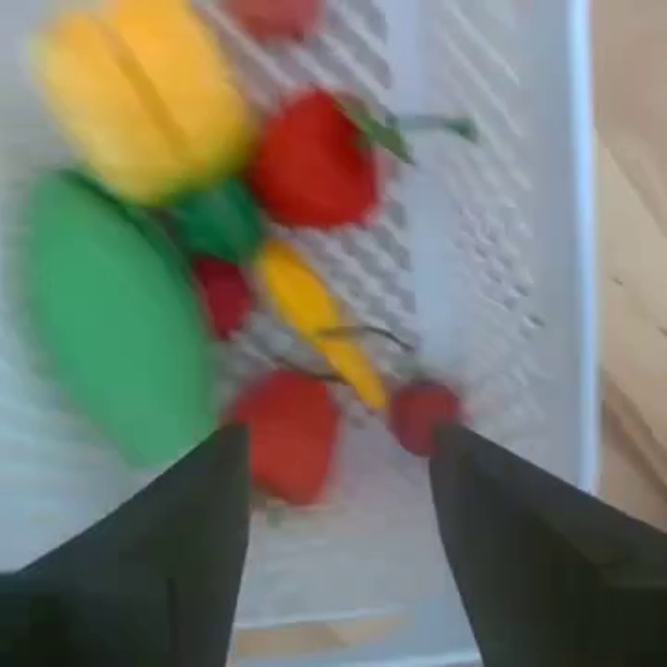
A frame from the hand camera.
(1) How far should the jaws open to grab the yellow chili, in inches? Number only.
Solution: 0.6
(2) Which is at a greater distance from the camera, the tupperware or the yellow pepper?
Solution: tupperware
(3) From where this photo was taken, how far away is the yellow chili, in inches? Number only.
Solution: 7.9
